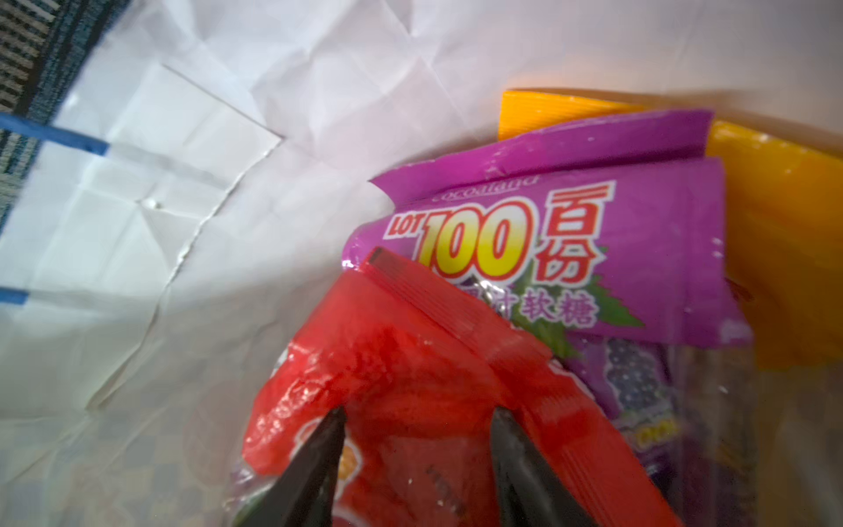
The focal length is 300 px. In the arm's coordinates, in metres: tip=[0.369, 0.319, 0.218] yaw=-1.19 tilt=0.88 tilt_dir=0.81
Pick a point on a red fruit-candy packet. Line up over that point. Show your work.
Red fruit-candy packet: pixel (402, 350)
Going straight down, the gripper lands at: (413, 429)
Gap right in the picture ≈ 0.002 m
Gap up in the picture ≈ 0.022 m
Picture right, in the arm's axes = (cos(yaw), sin(yaw)) = (cos(-1.19), sin(-1.19)) = (0.372, -0.928)
Picture up, in the arm's axes = (-sin(yaw), cos(yaw)) = (0.928, 0.372)
Move = gap right × picture right + gap up × picture up = 0.002 × (0.372, -0.928) + 0.022 × (0.928, 0.372) = (0.021, 0.006) m
New position = tip + move = (0.369, 0.319) + (0.021, 0.006) = (0.390, 0.325) m
Distance to move = √(0.021² + 0.006²) = 0.022 m
Lined up before the move (within 0.02 m)? 0.022 ≥ 0.02, so no
